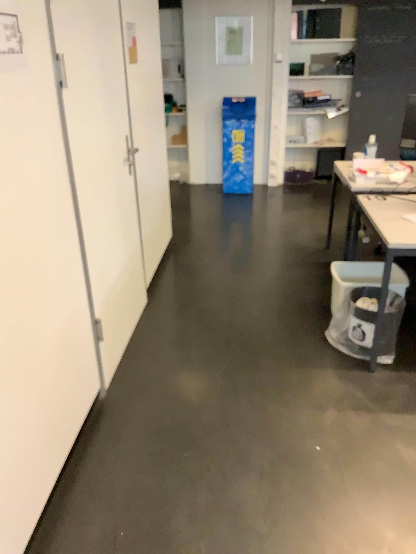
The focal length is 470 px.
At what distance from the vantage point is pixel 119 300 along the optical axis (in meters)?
2.62

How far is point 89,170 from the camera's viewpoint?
2107mm

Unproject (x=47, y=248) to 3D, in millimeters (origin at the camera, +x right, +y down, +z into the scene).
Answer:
(-575, -80, 1686)

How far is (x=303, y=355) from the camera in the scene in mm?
2625

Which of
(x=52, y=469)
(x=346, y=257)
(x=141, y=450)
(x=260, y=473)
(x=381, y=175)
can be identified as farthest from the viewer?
(x=381, y=175)

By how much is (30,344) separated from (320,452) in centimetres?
126

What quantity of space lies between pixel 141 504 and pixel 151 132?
2.55 m

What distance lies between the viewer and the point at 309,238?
432 cm

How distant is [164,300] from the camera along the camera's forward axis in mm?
3254

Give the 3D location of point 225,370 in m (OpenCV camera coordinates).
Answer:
(0.10, 0.54, 2.53)

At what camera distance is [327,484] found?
1.83 m

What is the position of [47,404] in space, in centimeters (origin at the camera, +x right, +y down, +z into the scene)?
(-59, 49, 172)

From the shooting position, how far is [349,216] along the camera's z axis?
304 cm

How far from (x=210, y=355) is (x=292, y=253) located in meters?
1.64

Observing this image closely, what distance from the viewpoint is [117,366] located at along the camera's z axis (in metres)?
2.57

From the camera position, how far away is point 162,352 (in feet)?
8.82

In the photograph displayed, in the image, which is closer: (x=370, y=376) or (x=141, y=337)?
(x=370, y=376)

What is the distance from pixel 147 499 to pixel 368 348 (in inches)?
55.2

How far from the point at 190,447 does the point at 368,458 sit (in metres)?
0.74

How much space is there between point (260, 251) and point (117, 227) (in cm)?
178

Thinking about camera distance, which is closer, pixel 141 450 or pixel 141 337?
pixel 141 450

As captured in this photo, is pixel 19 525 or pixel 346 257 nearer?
pixel 19 525

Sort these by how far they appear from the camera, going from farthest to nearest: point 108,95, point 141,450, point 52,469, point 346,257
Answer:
point 346,257 > point 108,95 > point 141,450 > point 52,469
